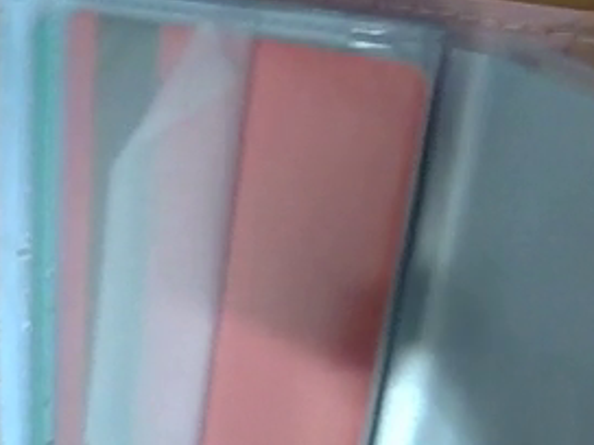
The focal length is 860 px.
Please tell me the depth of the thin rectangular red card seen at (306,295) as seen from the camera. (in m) 0.114 m from the camera.
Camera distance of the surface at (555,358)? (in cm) The surface at (555,358) sits about 10.5 cm away.
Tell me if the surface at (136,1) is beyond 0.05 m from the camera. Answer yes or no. Yes
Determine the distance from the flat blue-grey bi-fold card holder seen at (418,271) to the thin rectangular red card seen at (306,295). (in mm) Roughly 15 mm.
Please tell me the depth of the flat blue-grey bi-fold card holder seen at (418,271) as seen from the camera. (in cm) It's about 11.0 cm away.
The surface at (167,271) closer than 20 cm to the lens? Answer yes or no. Yes
